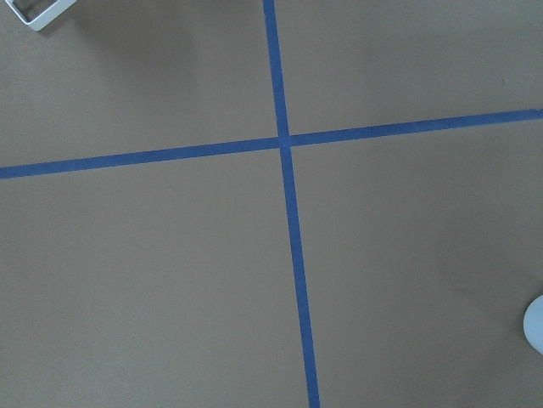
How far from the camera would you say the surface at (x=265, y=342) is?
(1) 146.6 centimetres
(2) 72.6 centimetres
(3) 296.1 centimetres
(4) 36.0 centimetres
(4) 36.0 centimetres

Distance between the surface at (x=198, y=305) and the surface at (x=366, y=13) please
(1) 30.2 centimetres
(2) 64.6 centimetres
(1) 30.2 centimetres

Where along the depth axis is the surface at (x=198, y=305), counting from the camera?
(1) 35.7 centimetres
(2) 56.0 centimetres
(1) 35.7 centimetres

